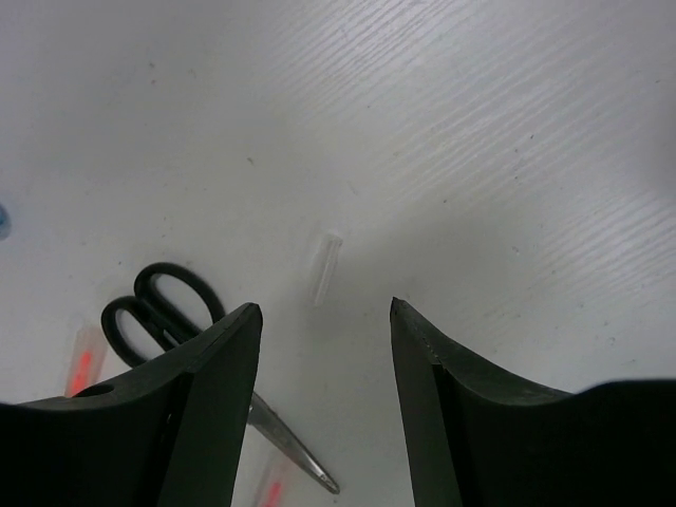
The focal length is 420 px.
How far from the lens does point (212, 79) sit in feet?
0.59

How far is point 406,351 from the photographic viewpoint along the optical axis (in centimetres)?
11.3

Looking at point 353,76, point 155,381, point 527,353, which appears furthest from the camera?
point 527,353

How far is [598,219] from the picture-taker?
0.564ft

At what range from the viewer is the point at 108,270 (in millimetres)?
212

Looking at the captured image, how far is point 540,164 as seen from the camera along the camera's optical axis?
0.555ft

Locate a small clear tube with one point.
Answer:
(325,266)

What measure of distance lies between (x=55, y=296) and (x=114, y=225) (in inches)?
2.28

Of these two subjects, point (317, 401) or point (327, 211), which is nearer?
point (327, 211)

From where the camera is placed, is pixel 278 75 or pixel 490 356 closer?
pixel 278 75

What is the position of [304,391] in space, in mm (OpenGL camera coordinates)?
(-18, -70, -216)

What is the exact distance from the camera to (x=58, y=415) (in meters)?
0.04

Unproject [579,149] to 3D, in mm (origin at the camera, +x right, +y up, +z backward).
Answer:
(96, 43, -166)

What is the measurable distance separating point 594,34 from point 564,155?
0.146 ft

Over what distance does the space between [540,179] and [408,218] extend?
56 millimetres

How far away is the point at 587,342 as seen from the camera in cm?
18.7

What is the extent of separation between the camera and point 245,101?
179 millimetres

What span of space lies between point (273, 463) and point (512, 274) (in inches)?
6.44
